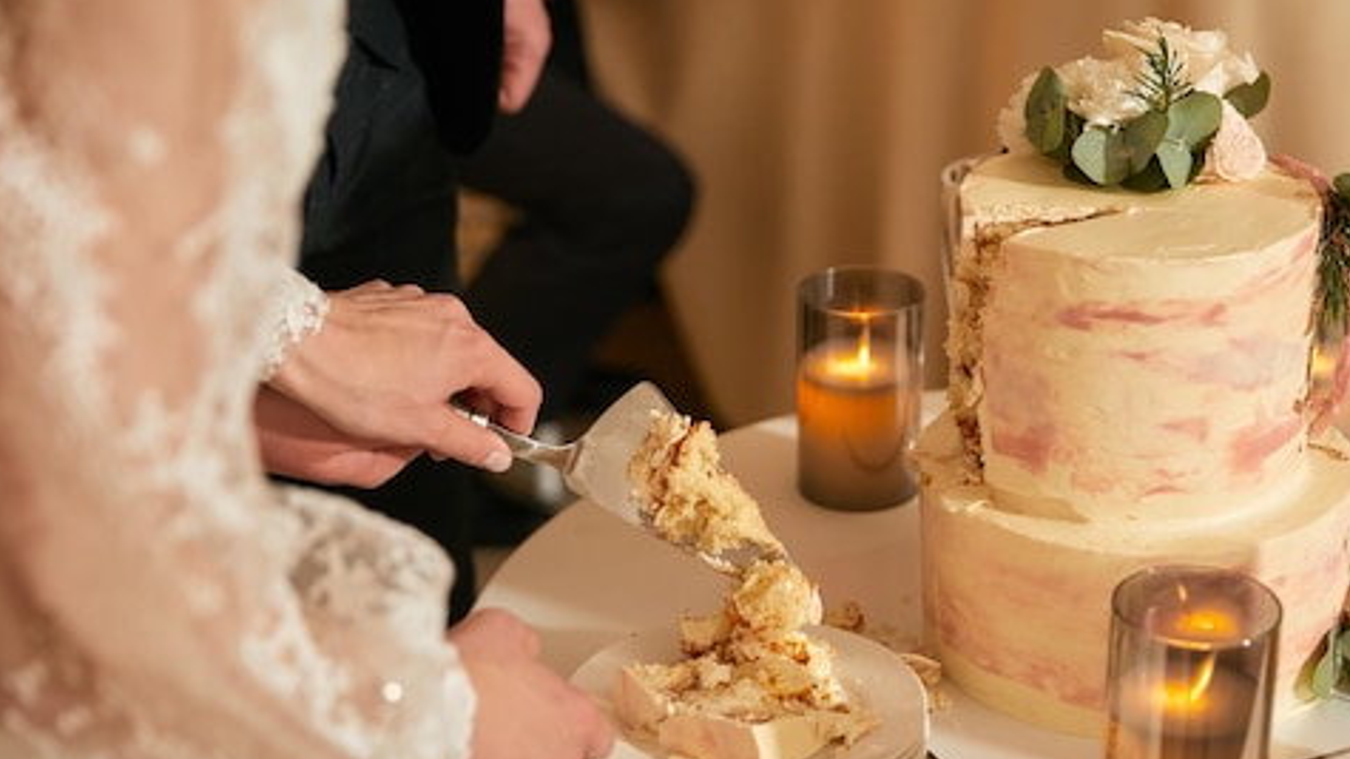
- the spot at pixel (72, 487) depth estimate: 4.3 feet
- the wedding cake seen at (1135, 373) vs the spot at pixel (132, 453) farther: The wedding cake seen at (1135, 373)
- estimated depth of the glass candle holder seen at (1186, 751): 5.1 feet
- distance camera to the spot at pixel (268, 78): 4.3 feet
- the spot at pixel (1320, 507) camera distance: 5.6 feet
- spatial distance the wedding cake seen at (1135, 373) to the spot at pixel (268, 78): 1.6 feet
